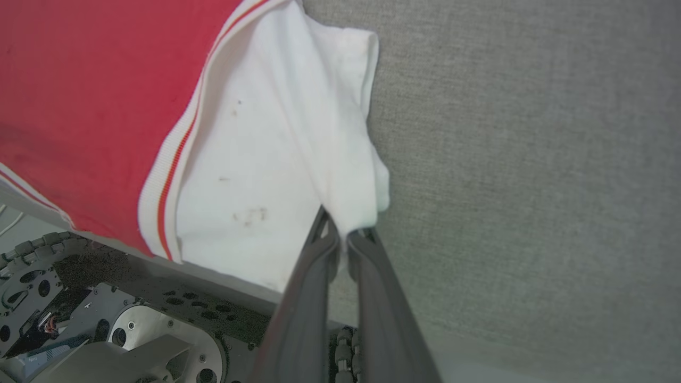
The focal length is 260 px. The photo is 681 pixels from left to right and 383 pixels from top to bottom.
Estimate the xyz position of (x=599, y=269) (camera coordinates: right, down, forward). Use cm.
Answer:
(13.2, 4.0, 12.6)

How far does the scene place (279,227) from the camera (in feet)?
0.461

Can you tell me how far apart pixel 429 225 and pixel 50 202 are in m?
0.258

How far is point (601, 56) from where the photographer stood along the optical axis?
0.114m

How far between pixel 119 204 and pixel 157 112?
6.6 cm

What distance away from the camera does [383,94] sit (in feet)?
0.440

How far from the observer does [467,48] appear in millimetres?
123

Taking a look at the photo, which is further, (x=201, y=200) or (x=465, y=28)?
(x=201, y=200)

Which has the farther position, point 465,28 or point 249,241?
point 249,241

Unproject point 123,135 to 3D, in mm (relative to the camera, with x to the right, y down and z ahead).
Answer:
(-134, -34, 157)

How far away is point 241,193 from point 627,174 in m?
0.197

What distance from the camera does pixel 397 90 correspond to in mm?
132

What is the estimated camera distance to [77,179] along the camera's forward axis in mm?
169

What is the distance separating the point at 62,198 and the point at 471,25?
10.82 inches

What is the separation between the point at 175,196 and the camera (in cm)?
15.1

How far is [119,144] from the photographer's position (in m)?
0.158

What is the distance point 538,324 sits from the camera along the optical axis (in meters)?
0.134

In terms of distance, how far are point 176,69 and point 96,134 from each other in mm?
73

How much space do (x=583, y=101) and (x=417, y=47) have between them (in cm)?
8.3

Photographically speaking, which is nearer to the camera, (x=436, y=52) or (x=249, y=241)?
(x=436, y=52)

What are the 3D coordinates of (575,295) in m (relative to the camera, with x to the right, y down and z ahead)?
(0.123, 0.055, 0.129)
